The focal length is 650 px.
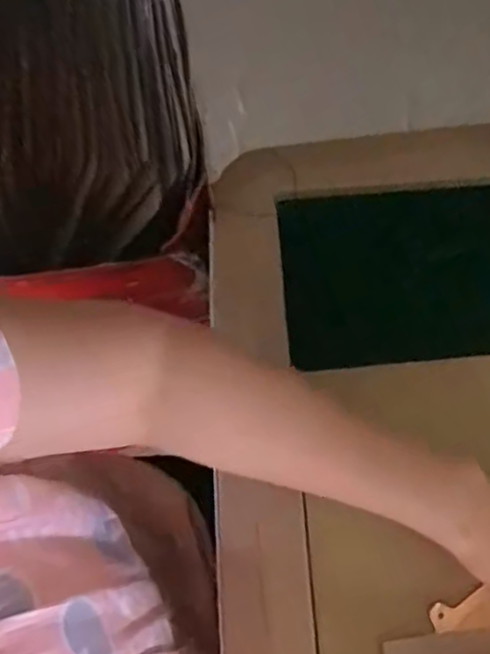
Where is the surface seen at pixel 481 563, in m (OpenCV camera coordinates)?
(0.135, 0.133, 0.343)

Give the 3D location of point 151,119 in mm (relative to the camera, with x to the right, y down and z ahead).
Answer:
(-60, -139, 462)

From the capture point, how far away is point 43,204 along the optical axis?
1.664ft

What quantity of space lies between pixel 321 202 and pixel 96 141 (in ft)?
0.532

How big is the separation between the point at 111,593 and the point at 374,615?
17.6 cm

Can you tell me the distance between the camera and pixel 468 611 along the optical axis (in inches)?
14.88

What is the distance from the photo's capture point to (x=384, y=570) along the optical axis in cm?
41.6

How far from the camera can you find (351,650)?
1.364 feet

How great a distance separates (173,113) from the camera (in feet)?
1.504

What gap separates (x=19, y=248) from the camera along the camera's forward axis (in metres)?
0.525

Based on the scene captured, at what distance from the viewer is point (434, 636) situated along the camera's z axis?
0.378m

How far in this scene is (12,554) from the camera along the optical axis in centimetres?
30.9

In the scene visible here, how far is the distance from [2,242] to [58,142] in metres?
0.093

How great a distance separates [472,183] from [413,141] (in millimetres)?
55

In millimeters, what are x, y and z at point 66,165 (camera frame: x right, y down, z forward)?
(-124, -114, 493)

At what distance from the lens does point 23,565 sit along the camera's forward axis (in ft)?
1.008
